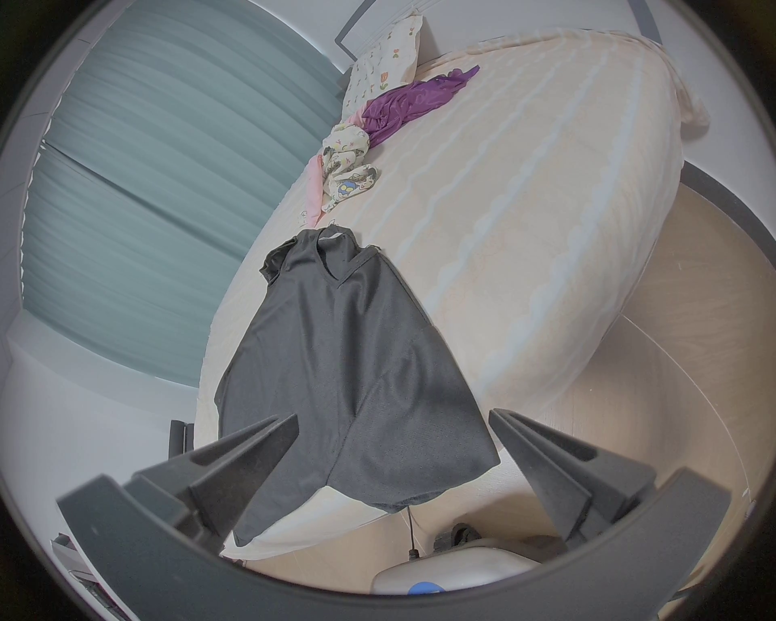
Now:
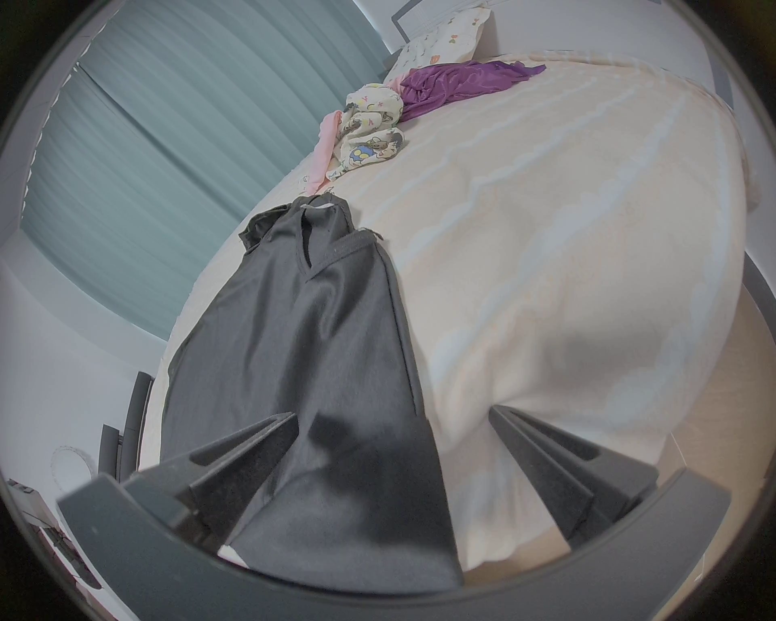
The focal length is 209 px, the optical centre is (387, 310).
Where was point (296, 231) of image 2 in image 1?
[315, 257]
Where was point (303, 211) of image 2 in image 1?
[317, 242]
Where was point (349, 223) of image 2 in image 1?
[355, 244]
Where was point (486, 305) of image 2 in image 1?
[442, 273]
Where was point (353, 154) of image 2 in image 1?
[340, 189]
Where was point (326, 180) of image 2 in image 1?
[323, 212]
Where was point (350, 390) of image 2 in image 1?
[383, 335]
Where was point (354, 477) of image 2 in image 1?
[395, 376]
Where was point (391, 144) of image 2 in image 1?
[368, 178]
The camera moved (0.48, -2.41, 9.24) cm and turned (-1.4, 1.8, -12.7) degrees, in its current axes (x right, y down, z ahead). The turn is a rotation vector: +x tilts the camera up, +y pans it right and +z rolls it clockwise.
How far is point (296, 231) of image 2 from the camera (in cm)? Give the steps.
Same point in image 1: (315, 257)
Lens distortion: too large to triangulate
Depth ≈ 24.5 cm
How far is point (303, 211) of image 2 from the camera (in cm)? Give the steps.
Same point in image 1: (317, 242)
Lens distortion: too large to triangulate
Depth ≈ 23.7 cm
